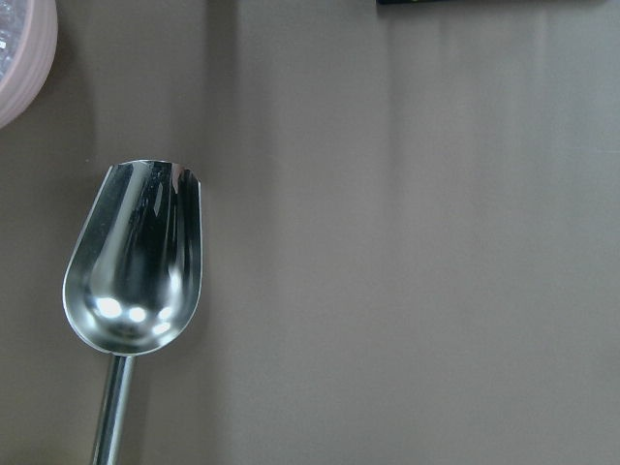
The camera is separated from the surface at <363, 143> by 367 mm.
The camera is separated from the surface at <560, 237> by 380 mm.
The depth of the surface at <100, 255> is 328 mm.
